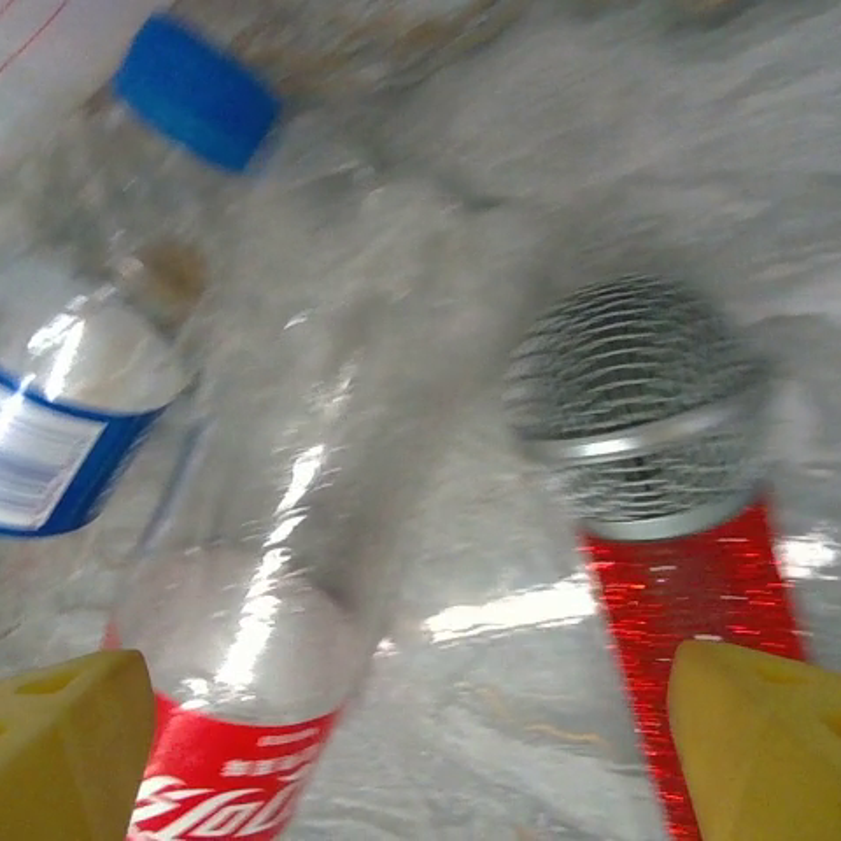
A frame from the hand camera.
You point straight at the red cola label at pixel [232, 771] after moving 3.9 cm to the left and 6.0 cm down.
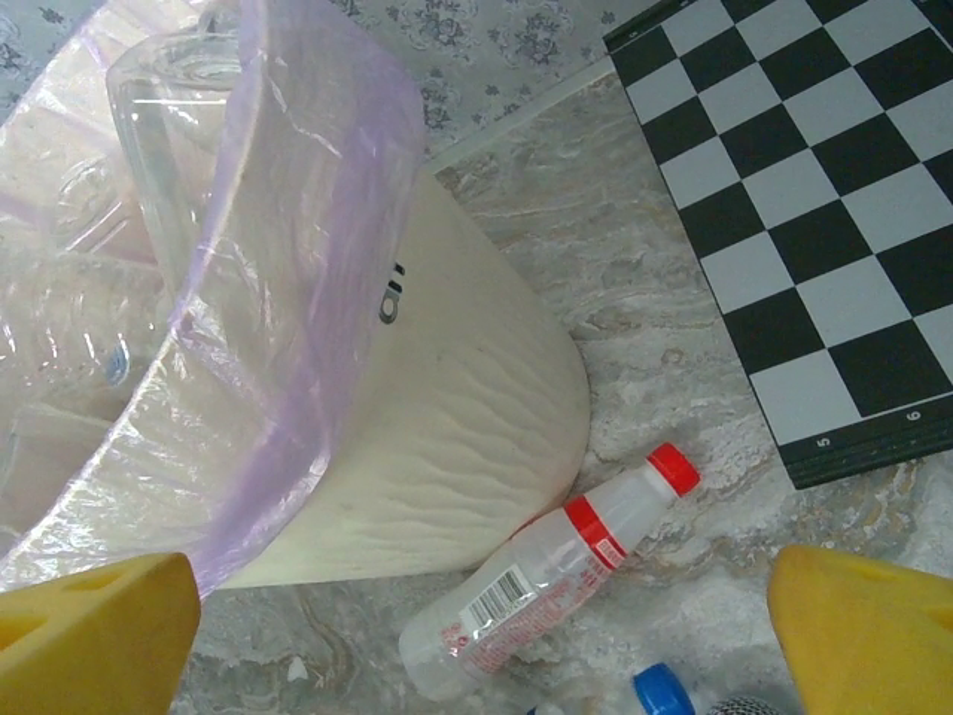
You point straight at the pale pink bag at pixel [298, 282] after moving 4.9 cm to the left and 2.4 cm up.
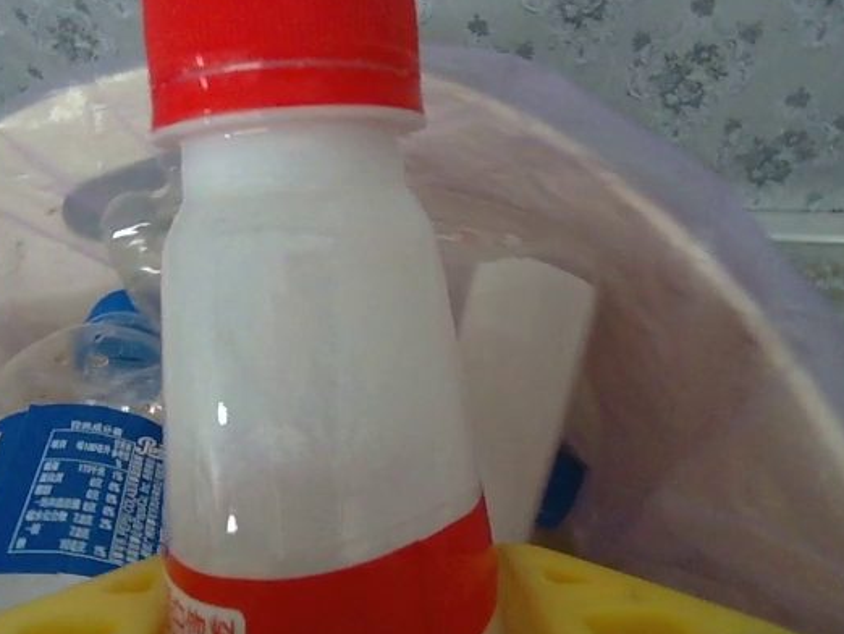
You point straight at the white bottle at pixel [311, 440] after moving 0.4 cm to the left and 3.6 cm up.
